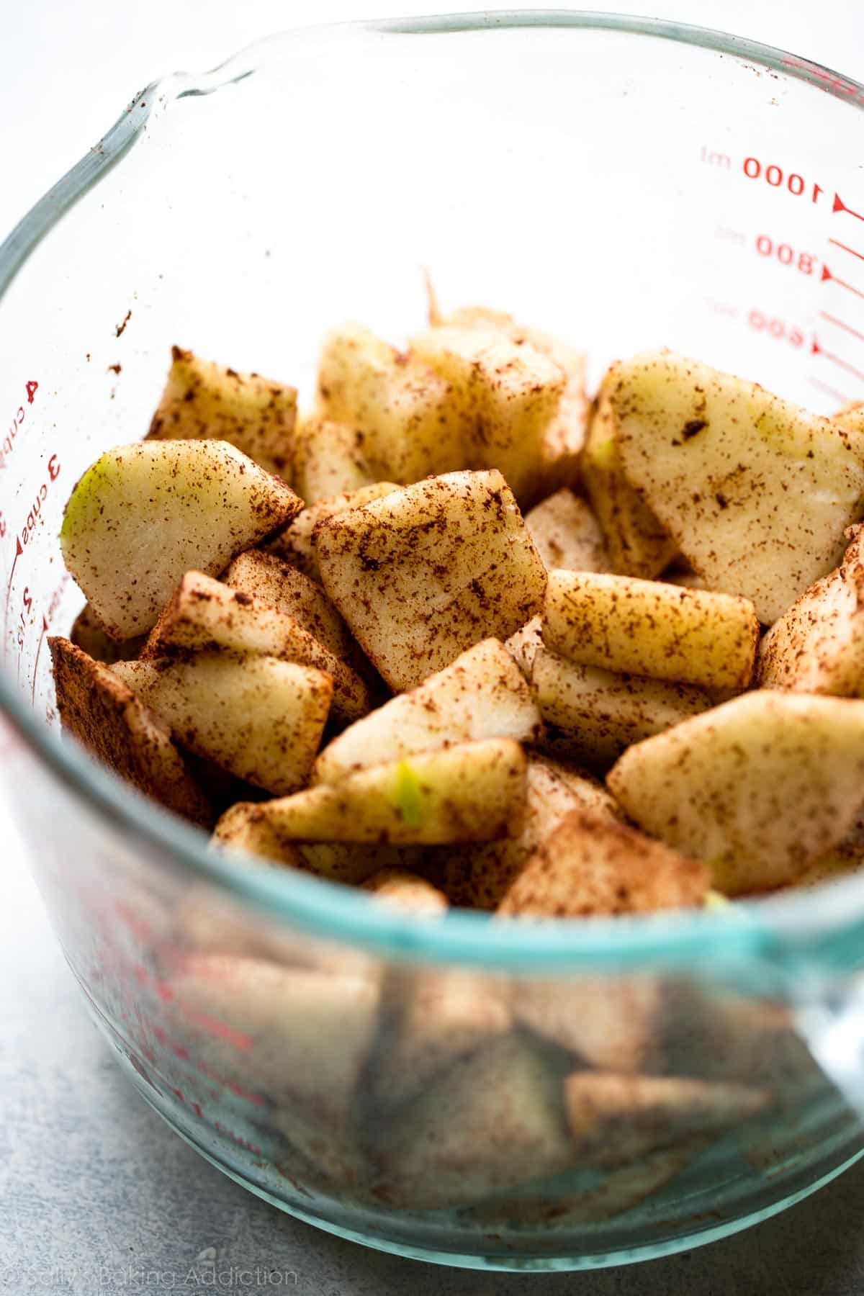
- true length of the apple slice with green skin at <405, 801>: 4.3 centimetres.
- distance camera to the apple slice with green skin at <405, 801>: 30.9 centimetres.
